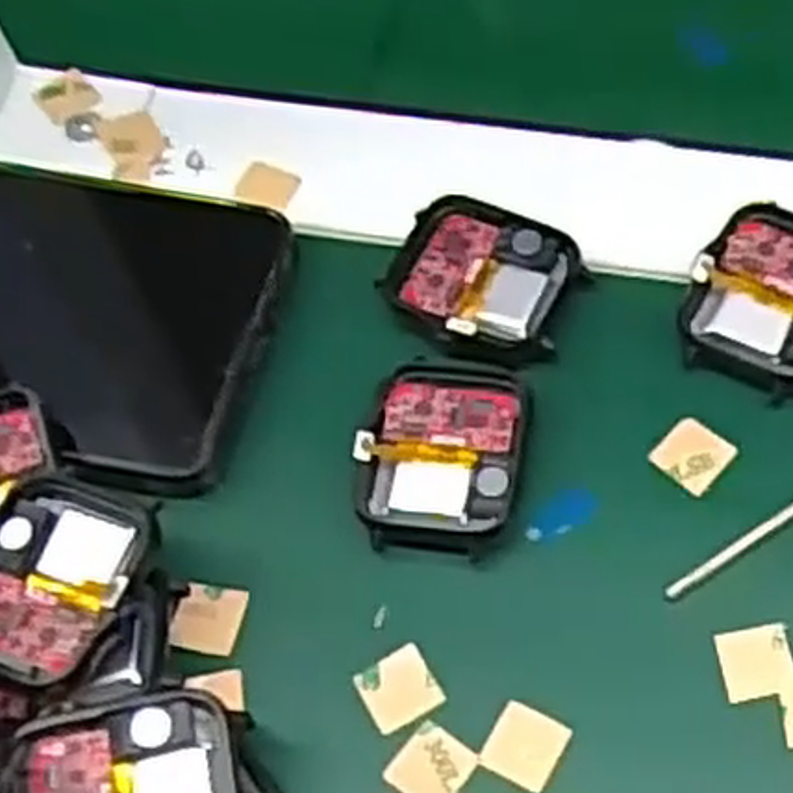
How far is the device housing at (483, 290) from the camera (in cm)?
33.0
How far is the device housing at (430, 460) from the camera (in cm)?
31.0
